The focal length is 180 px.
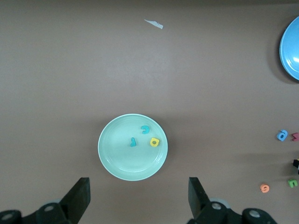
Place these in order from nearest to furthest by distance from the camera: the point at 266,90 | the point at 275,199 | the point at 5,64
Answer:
1. the point at 5,64
2. the point at 266,90
3. the point at 275,199

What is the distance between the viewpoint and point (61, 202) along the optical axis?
11.5 cm

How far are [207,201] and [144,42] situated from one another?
46.6 cm

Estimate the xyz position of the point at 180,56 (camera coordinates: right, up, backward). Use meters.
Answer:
(0.084, 0.164, -0.512)

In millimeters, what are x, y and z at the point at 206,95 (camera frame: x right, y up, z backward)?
(161, 56, -530)

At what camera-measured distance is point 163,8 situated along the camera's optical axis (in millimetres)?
493

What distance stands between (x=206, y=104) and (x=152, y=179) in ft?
0.907

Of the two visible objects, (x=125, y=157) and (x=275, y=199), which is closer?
(x=125, y=157)

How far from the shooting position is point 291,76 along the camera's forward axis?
1.765 ft

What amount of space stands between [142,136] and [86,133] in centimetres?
16.3

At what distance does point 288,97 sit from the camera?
0.546 metres

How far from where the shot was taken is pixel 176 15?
498mm

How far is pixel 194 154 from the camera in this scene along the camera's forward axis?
55.1 centimetres

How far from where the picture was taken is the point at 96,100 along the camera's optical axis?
0.514 metres

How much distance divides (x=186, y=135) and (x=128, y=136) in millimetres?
171

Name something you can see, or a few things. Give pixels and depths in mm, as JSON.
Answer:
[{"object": "green plate", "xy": [117, 159], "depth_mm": 532}]

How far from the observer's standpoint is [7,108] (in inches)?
19.78
